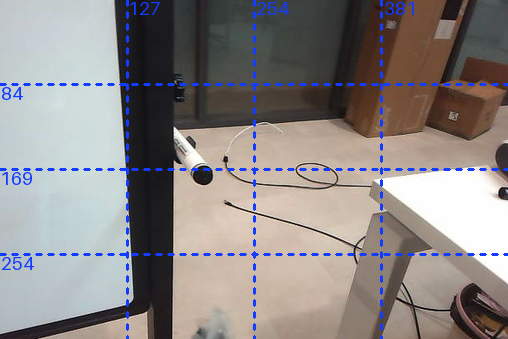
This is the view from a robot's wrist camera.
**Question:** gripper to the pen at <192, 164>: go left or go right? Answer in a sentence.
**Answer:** Relative to the end effector, the pen at <192, 164> falls on the left.

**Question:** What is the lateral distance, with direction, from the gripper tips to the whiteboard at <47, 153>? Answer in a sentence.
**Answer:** Measured left/right from the fingertips, the whiteboard at <47, 153> sits 14.0 cm left.

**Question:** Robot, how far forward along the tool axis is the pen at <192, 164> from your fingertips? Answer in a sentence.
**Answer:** Measured along the approach axis, the fingertips are short of the pen at <192, 164> by 17.8 cm.

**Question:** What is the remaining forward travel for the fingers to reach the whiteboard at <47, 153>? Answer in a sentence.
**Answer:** Along the gripper's pointing direction, the whiteboard at <47, 153> lies ahead of the fingertips by 18.6 cm.

